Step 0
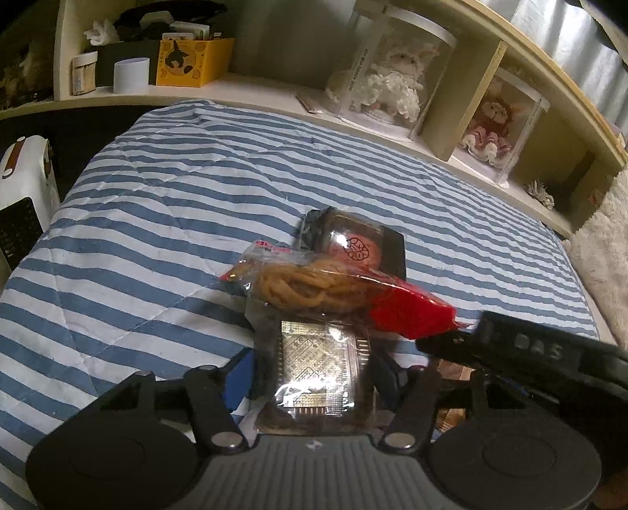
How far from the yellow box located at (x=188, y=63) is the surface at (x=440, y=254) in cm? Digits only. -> 48.2
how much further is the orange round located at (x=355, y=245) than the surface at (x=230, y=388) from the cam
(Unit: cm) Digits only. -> 10.5
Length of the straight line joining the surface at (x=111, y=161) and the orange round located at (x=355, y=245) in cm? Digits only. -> 24.8
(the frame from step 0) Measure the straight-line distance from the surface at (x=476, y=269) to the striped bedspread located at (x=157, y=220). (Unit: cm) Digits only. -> 31.7
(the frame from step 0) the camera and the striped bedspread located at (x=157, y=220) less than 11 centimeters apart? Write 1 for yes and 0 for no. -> 0
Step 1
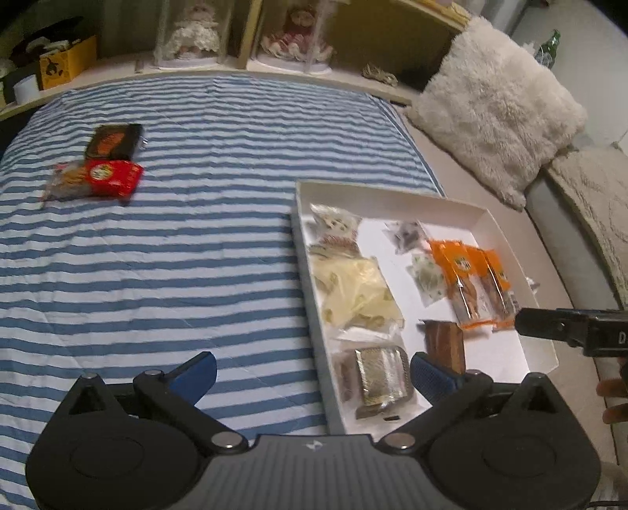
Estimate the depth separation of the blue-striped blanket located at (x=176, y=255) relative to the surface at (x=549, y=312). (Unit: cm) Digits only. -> 13.1
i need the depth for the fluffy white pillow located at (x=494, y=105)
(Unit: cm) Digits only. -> 44.5
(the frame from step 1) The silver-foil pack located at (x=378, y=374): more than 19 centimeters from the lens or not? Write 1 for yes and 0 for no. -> 1
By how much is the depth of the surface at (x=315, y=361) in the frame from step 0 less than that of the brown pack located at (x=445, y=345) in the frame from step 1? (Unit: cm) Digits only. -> 14.8
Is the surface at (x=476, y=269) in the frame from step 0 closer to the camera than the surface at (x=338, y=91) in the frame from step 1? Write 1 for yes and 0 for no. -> 1
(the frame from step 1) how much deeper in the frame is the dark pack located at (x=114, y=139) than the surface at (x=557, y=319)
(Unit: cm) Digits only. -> 14.5
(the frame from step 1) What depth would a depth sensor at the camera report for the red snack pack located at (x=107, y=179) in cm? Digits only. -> 25.6
